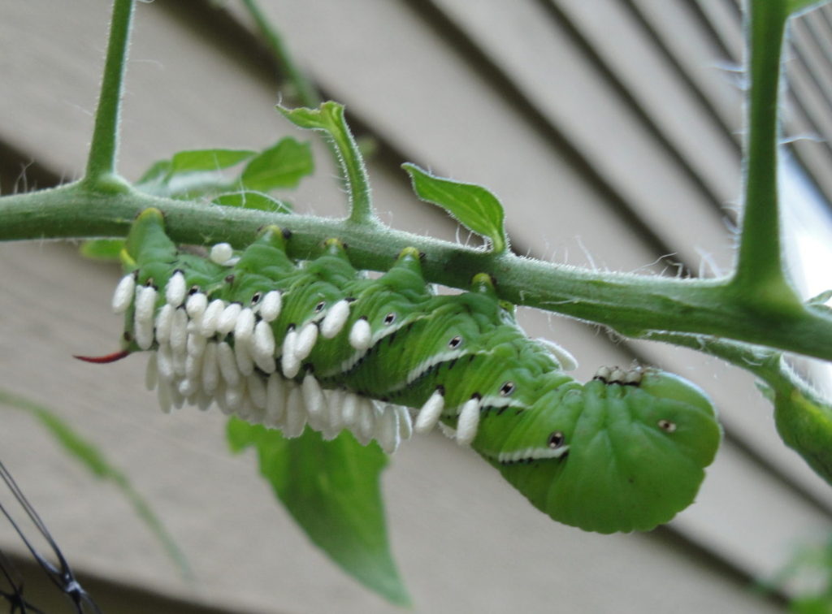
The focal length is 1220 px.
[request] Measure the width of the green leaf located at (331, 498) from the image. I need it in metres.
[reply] 0.014 metres
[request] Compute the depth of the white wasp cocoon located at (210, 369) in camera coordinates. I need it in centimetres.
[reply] 13.9 centimetres.
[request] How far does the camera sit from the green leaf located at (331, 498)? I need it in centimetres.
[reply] The camera is 15.6 centimetres from the green leaf located at (331, 498).
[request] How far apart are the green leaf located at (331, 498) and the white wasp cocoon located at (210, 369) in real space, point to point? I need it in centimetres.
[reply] I'd say 2.7 centimetres.
